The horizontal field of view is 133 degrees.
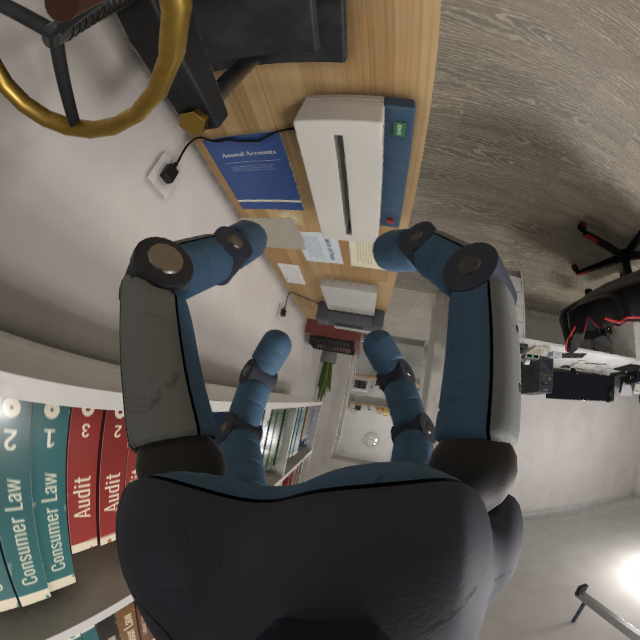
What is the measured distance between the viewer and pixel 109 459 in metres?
0.25

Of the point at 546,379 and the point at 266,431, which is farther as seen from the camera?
the point at 546,379

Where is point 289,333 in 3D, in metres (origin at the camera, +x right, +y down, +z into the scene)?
(-0.194, 0.086, 1.738)

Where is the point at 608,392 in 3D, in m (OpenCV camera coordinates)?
(3.624, 0.911, 1.991)

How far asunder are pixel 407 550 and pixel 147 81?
29.12 inches

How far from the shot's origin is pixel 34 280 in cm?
26.9

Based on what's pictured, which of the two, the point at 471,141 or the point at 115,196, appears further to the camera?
the point at 471,141

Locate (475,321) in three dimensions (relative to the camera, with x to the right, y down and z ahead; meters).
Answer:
(0.034, 0.000, 0.054)

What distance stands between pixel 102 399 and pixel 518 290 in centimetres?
277.6

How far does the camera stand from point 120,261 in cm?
45.8

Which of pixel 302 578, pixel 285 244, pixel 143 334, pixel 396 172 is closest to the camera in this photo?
pixel 302 578

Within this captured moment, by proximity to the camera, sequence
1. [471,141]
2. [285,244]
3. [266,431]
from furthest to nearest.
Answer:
[471,141] > [285,244] > [266,431]

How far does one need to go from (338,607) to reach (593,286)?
340.1cm

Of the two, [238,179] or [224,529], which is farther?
[238,179]

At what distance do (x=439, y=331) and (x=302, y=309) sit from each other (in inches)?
72.05

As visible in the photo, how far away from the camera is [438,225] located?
1918 mm

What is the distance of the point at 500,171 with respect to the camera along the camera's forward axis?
4.032ft

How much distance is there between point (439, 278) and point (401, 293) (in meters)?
3.41

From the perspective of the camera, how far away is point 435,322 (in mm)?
2981

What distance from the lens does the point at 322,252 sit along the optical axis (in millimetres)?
1028

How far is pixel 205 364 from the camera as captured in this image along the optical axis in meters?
0.85

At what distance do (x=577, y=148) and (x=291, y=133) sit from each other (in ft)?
5.19

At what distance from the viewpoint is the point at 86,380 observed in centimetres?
22.1
